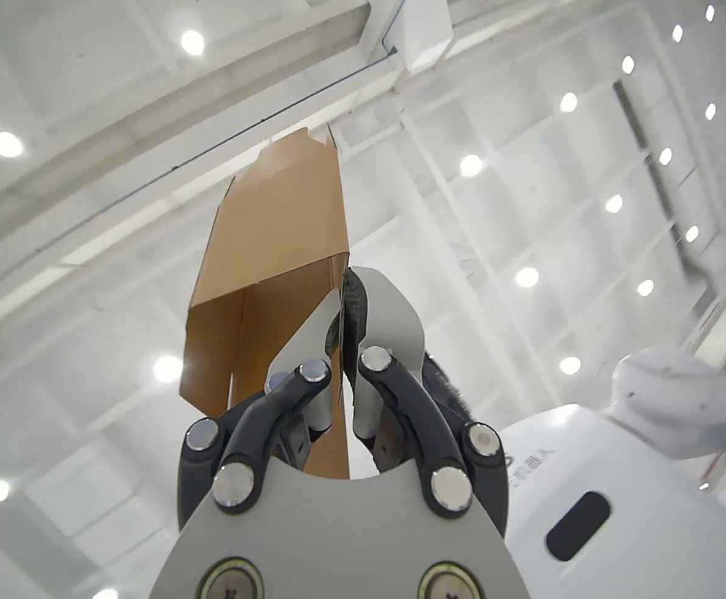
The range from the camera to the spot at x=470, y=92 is 3.31 m.
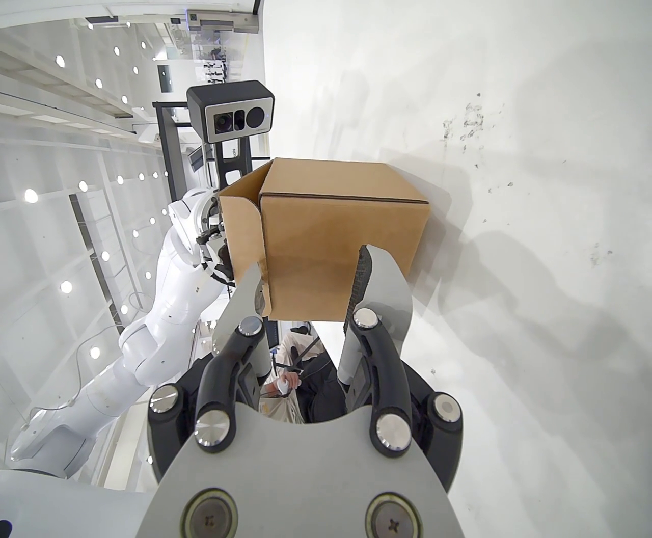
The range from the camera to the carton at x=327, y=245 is 0.12 m.
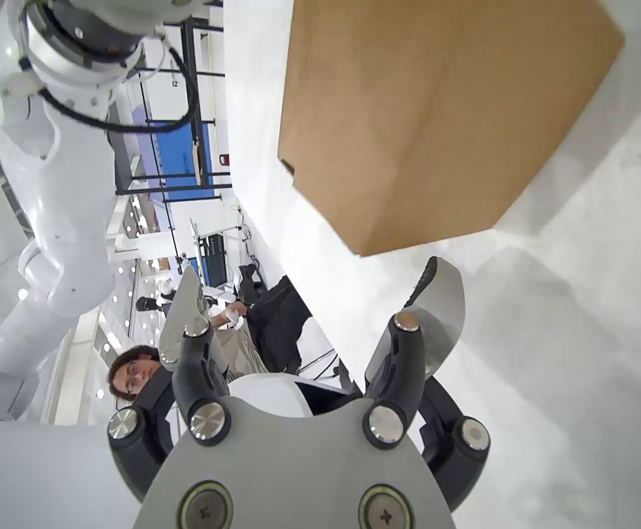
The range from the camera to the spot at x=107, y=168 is 0.24 m.
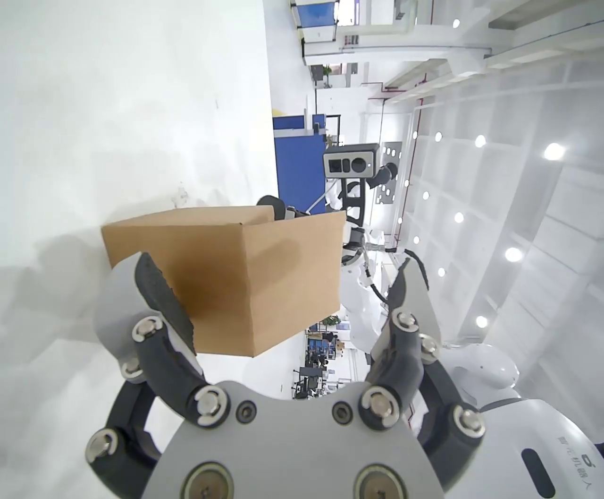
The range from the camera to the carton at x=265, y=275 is 0.13 m.
